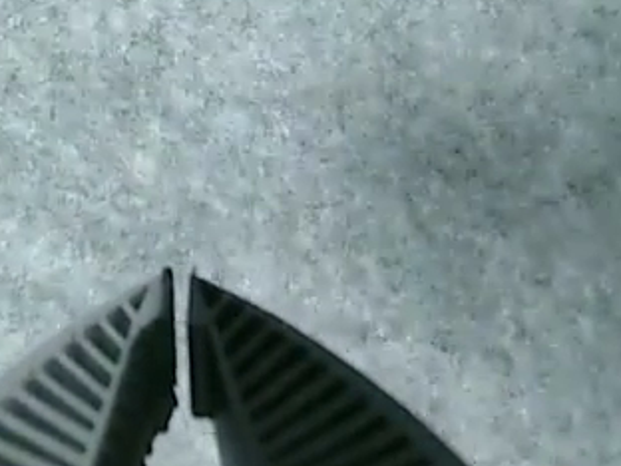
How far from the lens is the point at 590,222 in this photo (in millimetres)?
190

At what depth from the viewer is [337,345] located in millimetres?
194

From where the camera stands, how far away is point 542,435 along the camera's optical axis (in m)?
0.20

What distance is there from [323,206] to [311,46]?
1.30 inches

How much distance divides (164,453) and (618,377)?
95mm

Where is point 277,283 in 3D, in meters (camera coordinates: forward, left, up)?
(0.192, 0.007, -0.011)

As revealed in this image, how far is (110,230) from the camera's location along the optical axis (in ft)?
0.62

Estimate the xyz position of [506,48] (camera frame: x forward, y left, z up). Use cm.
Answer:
(18.5, -4.0, 3.7)

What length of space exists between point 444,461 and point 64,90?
0.12m

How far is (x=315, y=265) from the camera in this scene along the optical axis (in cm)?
19.1

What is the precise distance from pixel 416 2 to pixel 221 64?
0.04 m

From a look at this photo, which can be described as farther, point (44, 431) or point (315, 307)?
point (315, 307)

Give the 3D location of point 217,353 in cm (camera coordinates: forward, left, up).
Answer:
(11.2, 1.1, -1.5)

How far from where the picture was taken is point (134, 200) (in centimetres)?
18.9

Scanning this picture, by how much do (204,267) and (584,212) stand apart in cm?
7.9

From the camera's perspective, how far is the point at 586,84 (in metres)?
0.19

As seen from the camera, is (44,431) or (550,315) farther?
(550,315)

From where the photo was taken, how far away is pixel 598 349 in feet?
0.64

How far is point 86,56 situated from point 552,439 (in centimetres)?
12.5

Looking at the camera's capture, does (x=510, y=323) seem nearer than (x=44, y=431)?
No

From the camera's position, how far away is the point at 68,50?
0.603 ft
